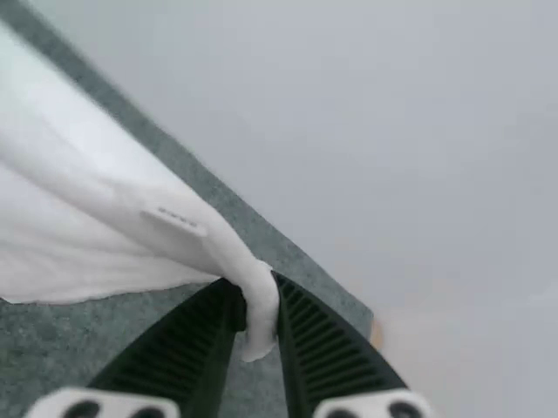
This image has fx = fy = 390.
<question>Depth comparison between pixel (436, 58) and pixel (472, 340): which is farther?</question>
<answer>Pixel (472, 340).</answer>
<question>Work out how far pixel (310, 346) is from the camera's viewpoint.</question>
<answer>~0.094 m.</answer>
<question>distance camera pixel (525, 238)</question>
<answer>~0.457 m.</answer>
